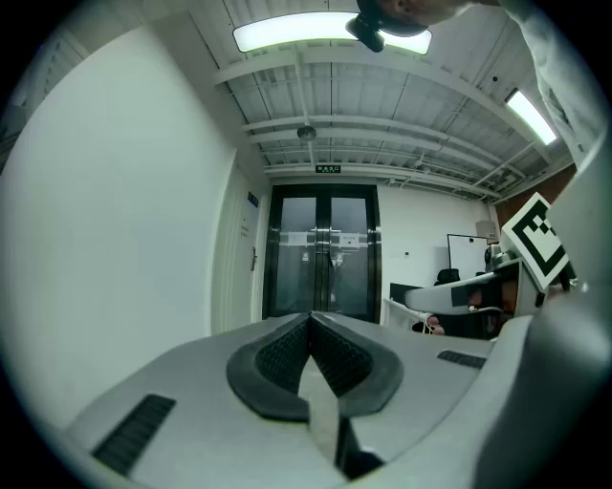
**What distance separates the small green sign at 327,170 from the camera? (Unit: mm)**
Around 1729 millimetres

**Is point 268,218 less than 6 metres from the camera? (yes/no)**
Yes

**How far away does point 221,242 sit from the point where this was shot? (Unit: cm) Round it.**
Around 129 centimetres

